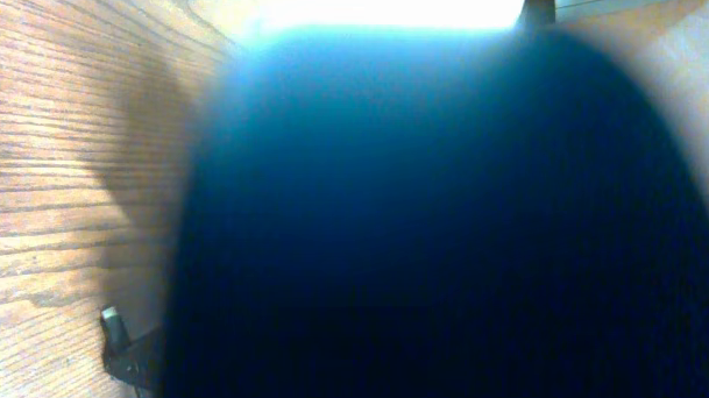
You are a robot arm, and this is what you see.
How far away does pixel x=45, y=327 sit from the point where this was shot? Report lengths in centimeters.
about 22.8 cm
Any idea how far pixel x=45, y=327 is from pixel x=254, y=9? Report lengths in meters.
about 0.412 m
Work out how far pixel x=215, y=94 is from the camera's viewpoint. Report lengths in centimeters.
about 39.6 cm
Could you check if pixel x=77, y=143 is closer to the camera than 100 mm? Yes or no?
no
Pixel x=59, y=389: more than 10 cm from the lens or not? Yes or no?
yes
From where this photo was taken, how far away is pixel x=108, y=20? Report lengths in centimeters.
about 28.1 cm
